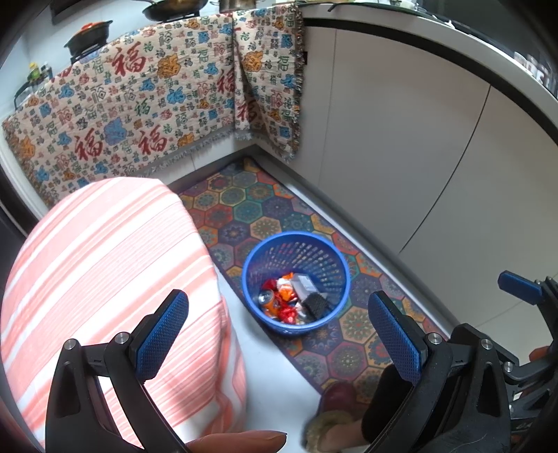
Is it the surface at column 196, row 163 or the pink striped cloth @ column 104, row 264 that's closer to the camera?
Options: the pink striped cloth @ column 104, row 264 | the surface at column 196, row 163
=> the pink striped cloth @ column 104, row 264
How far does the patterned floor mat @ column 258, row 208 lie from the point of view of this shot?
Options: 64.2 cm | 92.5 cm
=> 92.5 cm
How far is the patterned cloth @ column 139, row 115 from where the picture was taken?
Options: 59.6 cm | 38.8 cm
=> 59.6 cm
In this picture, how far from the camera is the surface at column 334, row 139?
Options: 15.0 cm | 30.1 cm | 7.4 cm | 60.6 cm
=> 60.6 cm
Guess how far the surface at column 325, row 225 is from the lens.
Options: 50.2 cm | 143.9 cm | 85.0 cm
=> 85.0 cm
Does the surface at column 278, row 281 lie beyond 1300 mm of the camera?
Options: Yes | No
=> No
